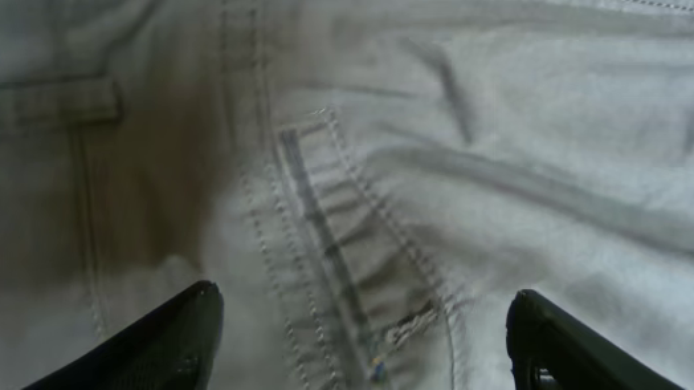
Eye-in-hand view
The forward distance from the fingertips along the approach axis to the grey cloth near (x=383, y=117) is 6 cm.
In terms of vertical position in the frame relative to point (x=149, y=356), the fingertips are further up.
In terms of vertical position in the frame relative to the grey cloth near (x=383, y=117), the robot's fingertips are further down.
